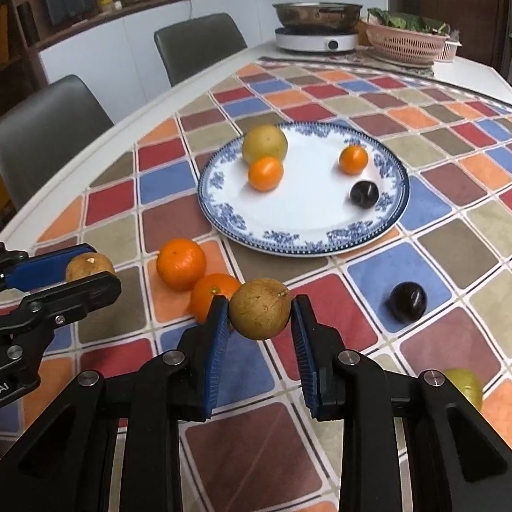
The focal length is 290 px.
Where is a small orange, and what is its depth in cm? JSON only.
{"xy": [266, 173], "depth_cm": 27.5}
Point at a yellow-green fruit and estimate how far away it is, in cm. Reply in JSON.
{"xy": [466, 386], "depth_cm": 10.5}
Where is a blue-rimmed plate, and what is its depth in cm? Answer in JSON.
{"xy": [305, 238], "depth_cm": 23.4}
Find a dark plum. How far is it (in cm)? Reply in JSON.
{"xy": [364, 194], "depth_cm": 24.7}
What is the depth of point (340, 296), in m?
0.205
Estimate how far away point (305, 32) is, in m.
0.657
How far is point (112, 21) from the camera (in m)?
0.783
